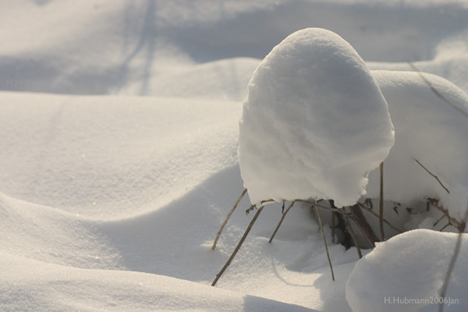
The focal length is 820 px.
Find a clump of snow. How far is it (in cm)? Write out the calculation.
Pixel: (313, 122)
Opposite edges: (300, 198), (327, 31)
Apparent size = √((327 - 300)² + (198 - 31)²) = 169 px
Actual size ≈ 29.5 cm
Distance from the camera = focal length × actual size / apparent size = 820 × 29.5 / 169 = 143.1 cm
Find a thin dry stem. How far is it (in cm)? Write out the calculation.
Pixel: (238, 246)
Opposite edges: (213, 285), (263, 206)
Apparent size = √((263 - 213)² + (285 - 206)²) = 93 px
Actual size ≈ 17.9 cm
Distance from the camera = focal length × actual size / apparent size = 820 × 17.9 / 93 = 157.8 cm
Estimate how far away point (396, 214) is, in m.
1.822
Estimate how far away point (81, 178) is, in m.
2.045
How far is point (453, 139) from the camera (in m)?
1.653
